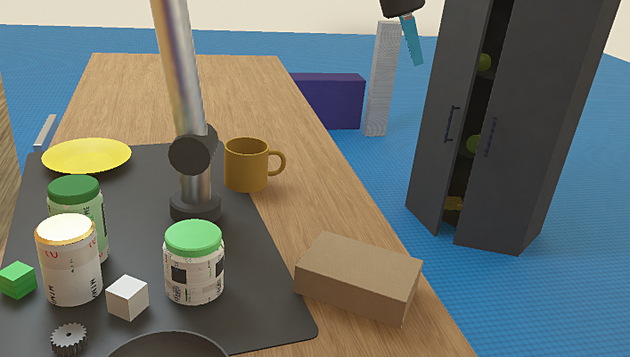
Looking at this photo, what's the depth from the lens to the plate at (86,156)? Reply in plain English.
Somewhere near 109.5 cm.
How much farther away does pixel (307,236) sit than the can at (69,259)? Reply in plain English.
Pixel (307,236) is 25.1 cm farther back.
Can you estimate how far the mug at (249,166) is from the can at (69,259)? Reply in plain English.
roughly 40.7 cm
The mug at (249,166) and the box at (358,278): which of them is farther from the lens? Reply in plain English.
It's the mug.
